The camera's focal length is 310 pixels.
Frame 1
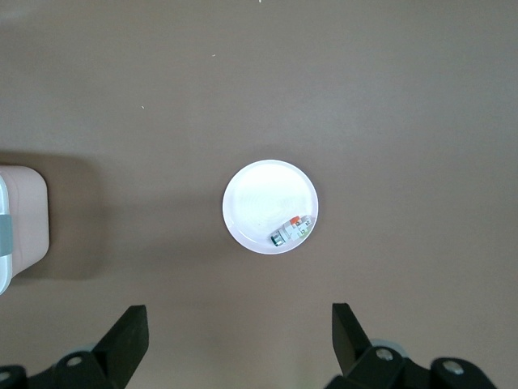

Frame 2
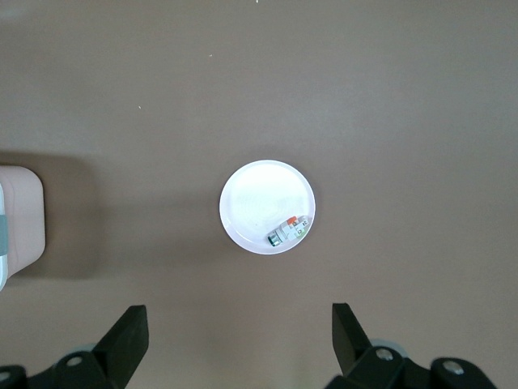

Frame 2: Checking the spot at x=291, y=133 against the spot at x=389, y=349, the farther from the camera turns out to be the spot at x=291, y=133.
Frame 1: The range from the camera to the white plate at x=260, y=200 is 61.6 cm.
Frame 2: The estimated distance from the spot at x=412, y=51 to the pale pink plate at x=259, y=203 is 40.3 cm.
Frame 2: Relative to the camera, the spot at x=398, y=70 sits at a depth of 58.3 cm.
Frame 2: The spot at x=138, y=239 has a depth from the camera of 63.6 cm.
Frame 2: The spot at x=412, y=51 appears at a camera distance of 57.8 cm.
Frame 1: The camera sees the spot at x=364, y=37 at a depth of 57.3 cm.
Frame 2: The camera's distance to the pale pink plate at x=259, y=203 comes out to 61.7 cm.
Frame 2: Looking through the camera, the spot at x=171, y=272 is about 64.4 cm away.
